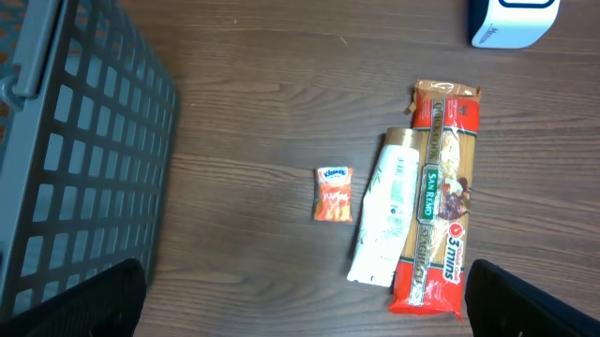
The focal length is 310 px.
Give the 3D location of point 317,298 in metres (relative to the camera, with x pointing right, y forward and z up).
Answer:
(0.022, 0.419, -0.177)

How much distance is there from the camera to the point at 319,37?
46.8cm

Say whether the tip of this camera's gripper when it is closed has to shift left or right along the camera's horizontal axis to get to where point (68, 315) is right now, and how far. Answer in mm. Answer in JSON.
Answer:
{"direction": "left", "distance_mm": 49}

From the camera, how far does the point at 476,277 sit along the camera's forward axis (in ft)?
0.275

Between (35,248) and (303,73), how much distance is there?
37.3 cm

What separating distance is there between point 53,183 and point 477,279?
0.861 ft

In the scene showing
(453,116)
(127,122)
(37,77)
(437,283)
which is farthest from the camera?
(453,116)

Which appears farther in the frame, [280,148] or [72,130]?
[280,148]

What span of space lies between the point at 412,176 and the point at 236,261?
0.877ft

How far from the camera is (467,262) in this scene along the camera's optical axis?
41.5 centimetres

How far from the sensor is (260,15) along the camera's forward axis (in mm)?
477

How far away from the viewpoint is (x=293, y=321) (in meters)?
0.416

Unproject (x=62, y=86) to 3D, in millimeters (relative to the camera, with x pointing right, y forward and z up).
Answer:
(-177, 223, 62)

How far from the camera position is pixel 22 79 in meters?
0.186

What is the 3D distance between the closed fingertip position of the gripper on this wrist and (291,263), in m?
0.345

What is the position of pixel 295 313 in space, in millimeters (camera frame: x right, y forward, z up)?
(-8, 417, -198)

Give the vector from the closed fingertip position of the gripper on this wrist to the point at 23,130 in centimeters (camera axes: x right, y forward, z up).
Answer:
(-17.4, 9.4, 5.8)

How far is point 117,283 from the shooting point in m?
0.081

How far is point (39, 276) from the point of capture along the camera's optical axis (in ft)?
0.698

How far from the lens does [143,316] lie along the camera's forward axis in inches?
16.81

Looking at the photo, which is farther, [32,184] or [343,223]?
[343,223]

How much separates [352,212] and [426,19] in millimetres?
318

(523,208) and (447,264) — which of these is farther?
(523,208)

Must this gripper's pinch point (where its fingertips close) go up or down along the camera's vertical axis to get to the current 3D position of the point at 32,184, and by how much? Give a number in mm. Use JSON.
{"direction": "up", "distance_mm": 24}

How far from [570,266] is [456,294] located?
45.9cm

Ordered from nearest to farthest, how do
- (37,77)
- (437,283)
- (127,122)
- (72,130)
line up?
(37,77), (72,130), (127,122), (437,283)

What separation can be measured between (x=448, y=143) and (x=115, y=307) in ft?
1.346
